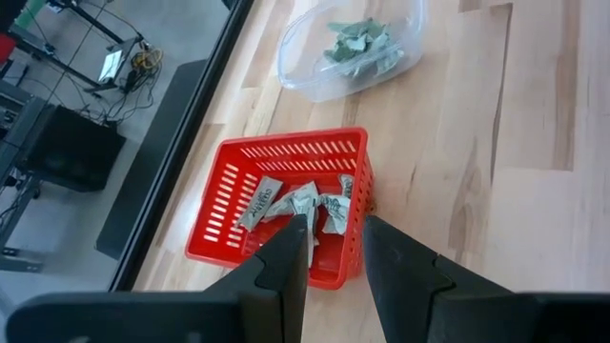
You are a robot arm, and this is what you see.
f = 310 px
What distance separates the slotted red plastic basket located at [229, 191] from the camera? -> 0.296 metres
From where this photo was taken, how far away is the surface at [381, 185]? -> 0.257 metres
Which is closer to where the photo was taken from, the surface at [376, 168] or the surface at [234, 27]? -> the surface at [376, 168]
